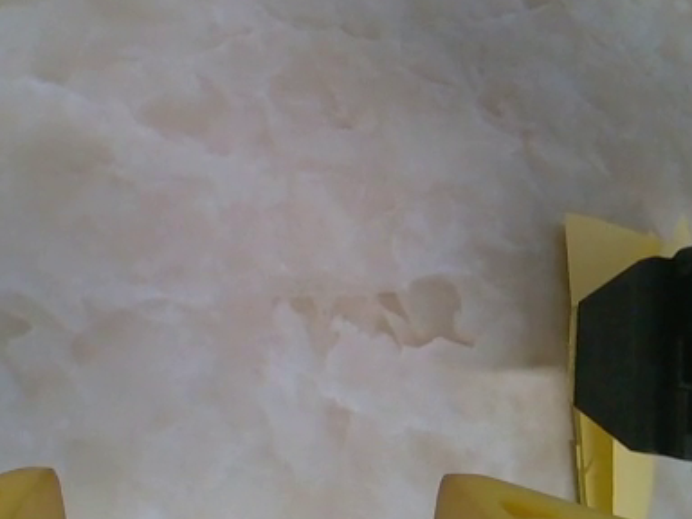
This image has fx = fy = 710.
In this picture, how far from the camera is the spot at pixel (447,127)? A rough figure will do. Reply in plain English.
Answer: Maybe 0.31m.
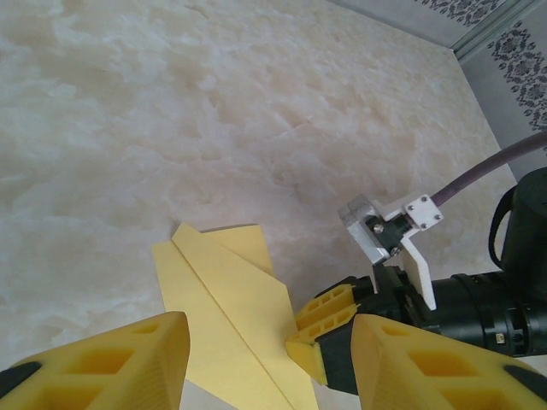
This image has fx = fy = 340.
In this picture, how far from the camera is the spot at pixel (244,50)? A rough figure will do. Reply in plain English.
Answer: Maybe 0.40m.
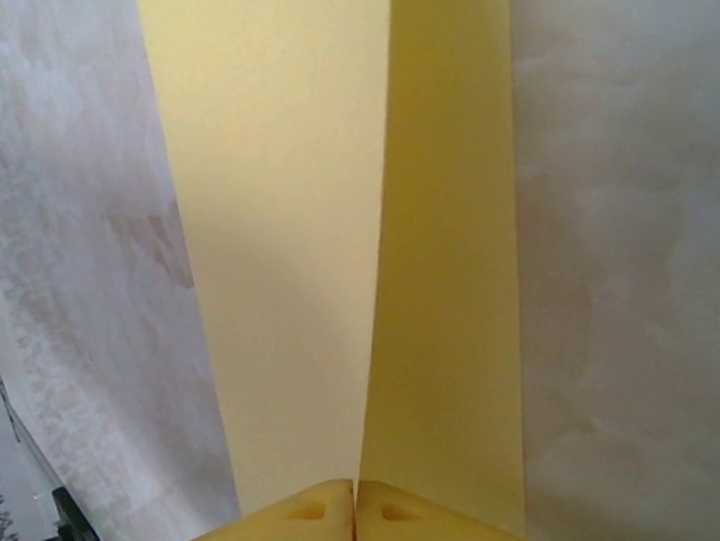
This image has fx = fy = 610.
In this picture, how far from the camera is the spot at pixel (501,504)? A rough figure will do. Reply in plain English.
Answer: Maybe 0.10m.
